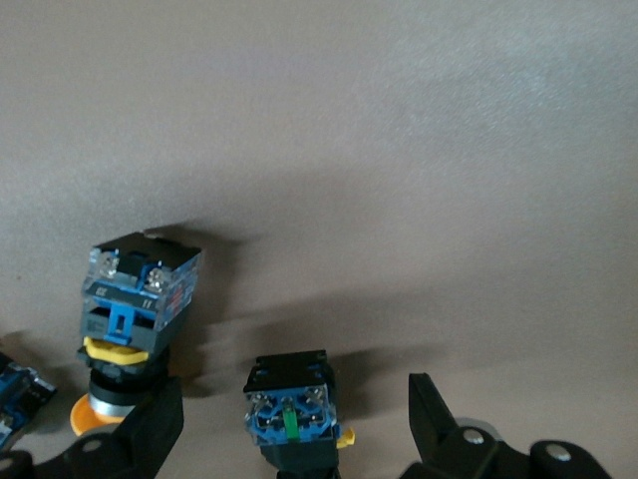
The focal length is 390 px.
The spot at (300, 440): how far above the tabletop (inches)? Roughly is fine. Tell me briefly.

It's 1 in up.

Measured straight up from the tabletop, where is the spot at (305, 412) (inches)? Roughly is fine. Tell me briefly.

Its height is 1 in.

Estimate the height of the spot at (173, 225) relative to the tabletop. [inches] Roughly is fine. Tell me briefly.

It's 0 in up.

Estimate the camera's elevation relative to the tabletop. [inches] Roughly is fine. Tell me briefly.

It's 6 in up.

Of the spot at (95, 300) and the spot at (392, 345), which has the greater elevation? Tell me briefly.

It's the spot at (95, 300).

